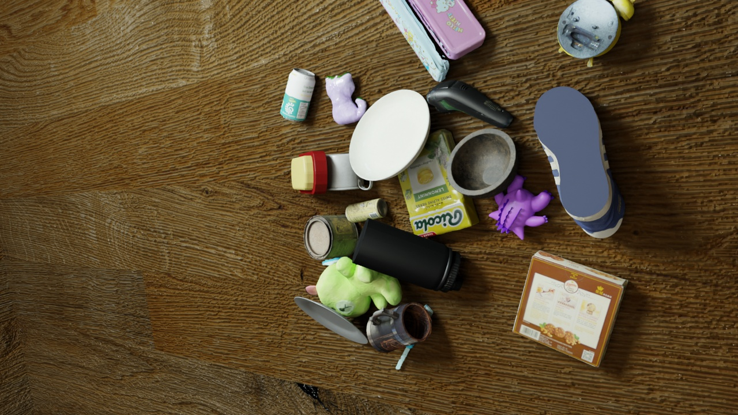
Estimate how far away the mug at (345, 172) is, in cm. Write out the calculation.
Edges: (327, 182), (372, 182)
True size across the line of sight ≈ 8.8 cm
Size in the image = 372 - 327 = 45 px
Focal length ≈ 530 px
Distance from the camera = focal length · true size / size in the image = 530 · 8.8 / 45 = 103.6 cm
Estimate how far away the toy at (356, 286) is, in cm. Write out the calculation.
Edges: (323, 263), (401, 298)
True size across the line of sight ≈ 17.2 cm
Size in the image = √((401 - 323)² + (298 - 263)²) = 85 px
Distance from the camera = focal length · true size / size in the image = 530 · 17.2 / 85 = 107.2 cm
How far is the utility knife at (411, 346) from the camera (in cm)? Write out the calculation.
Edges: (429, 305), (399, 369)
True size across the line of sight ≈ 14.2 cm
Size in the image = √((429 - 399)² + (369 - 305)²) = 71 px
Distance from the camera = focal length · true size / size in the image = 530 · 14.2 / 71 = 106.0 cm
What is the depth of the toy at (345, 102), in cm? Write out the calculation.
Edges: (341, 75), (353, 123)
True size across the line of sight ≈ 9.7 cm
Size in the image = √((353 - 341)² + (123 - 75)²) = 49 px
Distance from the camera = focal length · true size / size in the image = 530 · 9.7 / 49 = 104.9 cm
